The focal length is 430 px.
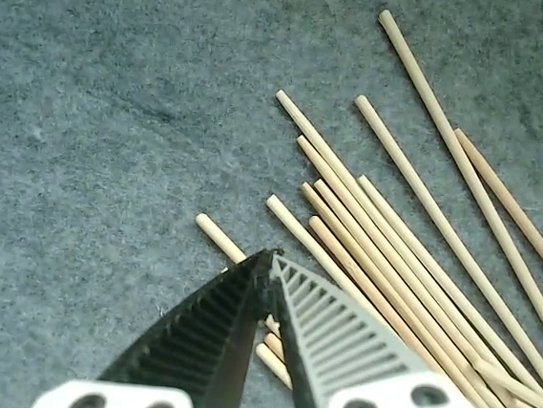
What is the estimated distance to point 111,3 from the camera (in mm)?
206

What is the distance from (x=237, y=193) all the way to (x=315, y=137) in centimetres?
4.5

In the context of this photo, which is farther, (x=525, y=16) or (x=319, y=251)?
(x=525, y=16)

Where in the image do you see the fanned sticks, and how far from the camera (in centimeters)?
[388, 248], 20.0 centimeters

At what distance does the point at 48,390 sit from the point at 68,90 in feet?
0.44

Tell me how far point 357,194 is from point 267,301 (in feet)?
0.29

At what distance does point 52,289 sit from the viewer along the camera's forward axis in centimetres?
19.4

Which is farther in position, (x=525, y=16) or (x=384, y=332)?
(x=525, y=16)

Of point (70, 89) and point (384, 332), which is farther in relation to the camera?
point (70, 89)

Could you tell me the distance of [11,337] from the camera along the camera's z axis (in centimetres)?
19.1

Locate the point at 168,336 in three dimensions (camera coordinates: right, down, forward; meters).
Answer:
(-0.023, 0.029, 0.097)

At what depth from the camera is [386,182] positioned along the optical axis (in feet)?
0.68

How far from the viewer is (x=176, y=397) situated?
0.249 ft

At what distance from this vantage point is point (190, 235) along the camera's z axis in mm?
199

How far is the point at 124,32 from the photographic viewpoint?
20.5 centimetres

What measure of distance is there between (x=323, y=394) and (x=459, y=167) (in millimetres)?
162

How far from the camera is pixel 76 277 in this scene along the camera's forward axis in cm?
19.5

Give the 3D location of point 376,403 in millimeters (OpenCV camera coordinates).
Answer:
(18, 34, 74)
